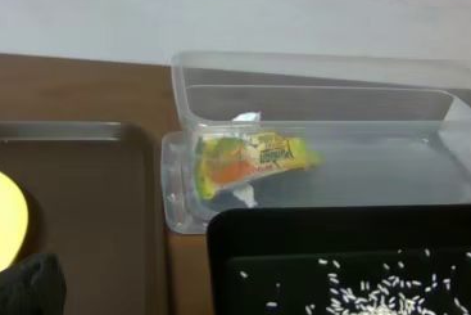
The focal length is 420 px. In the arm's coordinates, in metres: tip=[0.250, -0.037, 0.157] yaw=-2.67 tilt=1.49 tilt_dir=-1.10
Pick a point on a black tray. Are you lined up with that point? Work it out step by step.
Black tray: pixel (80, 165)
Going straight down, the gripper lands: below the picture
Offset right in the picture: about -0.152 m
Offset up in the picture: about 0.250 m
Picture right, in the arm's axes = (cos(yaw), sin(yaw)) = (cos(-2.67), sin(-2.67)) = (-0.891, -0.454)
Picture up, in the arm's axes = (-sin(yaw), cos(yaw)) = (0.454, -0.891)
Move = offset right * picture right + offset up * picture up = -0.152 * (-0.891, -0.454) + 0.250 * (0.454, -0.891) = (0.249, -0.154) m
Goal = tip + move = (0.250, -0.037) + (0.249, -0.154) = (0.499, -0.191) m
Length of the move = sqrt(0.249^2 + (-0.154)^2) = 0.293 m
Lined up (within 0.02 m)? 0.293 >= 0.02, so no
